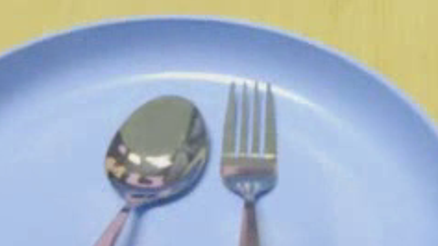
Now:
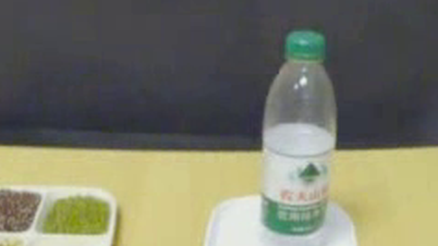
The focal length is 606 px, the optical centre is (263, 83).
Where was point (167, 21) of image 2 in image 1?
out of view
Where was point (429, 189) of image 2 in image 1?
out of view
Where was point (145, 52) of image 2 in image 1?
out of view
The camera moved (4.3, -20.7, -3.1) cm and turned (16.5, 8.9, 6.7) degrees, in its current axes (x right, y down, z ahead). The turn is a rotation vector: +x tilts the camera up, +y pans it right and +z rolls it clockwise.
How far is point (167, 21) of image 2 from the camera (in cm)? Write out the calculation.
Same point in image 1: out of view, so can't triangulate
Depth ~ 71.9 cm
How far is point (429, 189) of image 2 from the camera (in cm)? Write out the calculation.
Same point in image 1: out of view, so can't triangulate
Depth ~ 63.2 cm
